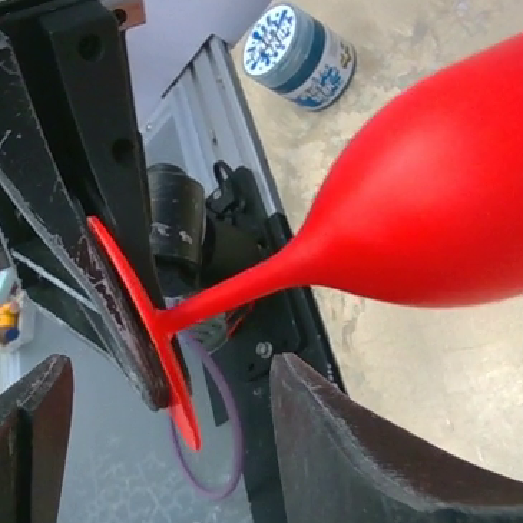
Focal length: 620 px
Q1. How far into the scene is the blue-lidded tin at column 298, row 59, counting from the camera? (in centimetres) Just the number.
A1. 48.4

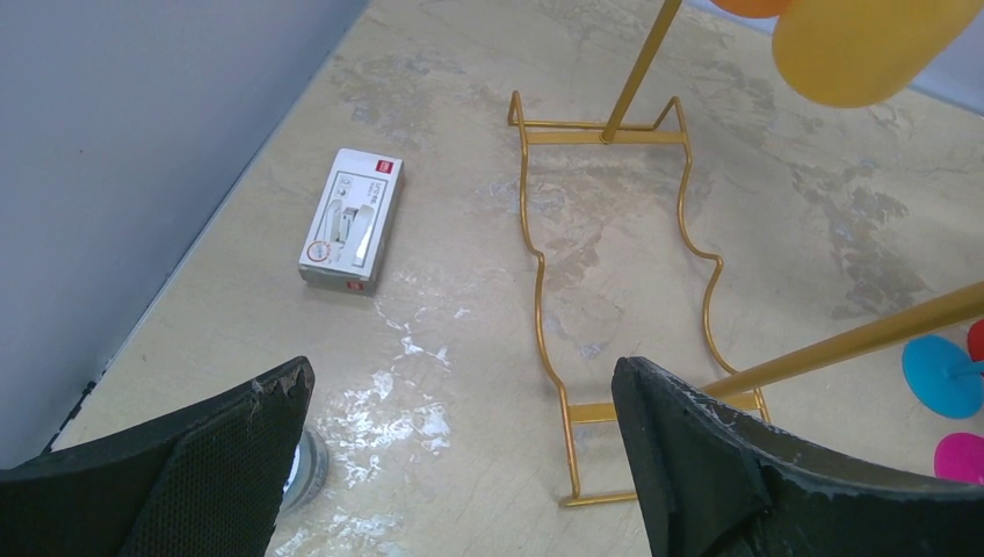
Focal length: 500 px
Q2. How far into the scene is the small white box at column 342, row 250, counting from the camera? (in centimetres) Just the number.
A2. 37.2

